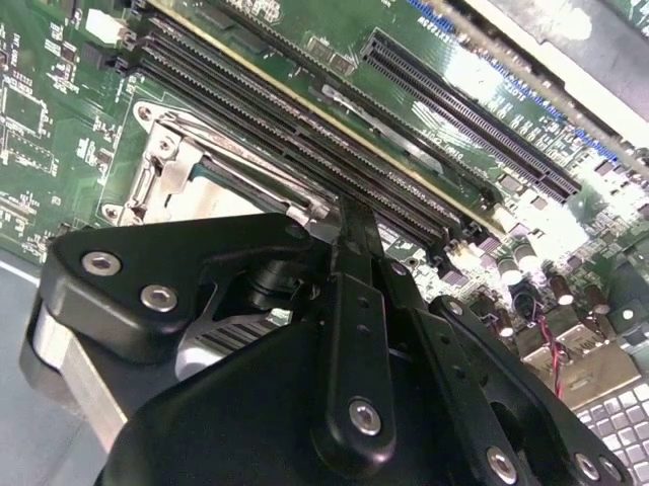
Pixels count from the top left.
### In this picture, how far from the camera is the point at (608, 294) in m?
0.173 m.

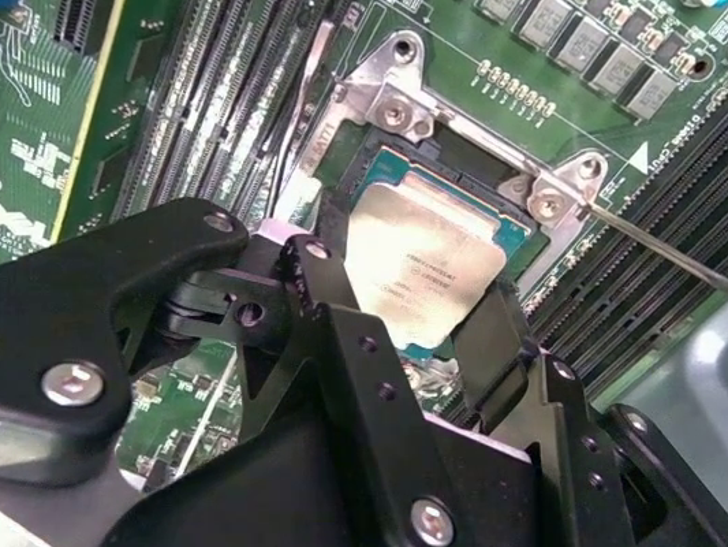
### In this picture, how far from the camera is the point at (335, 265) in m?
0.112 m.

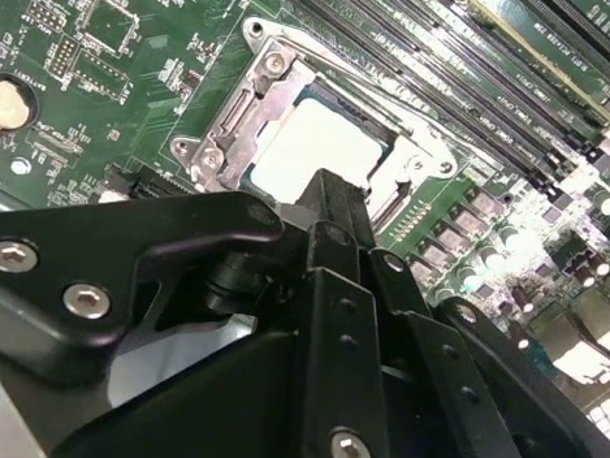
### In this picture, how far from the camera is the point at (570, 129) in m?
0.206 m.

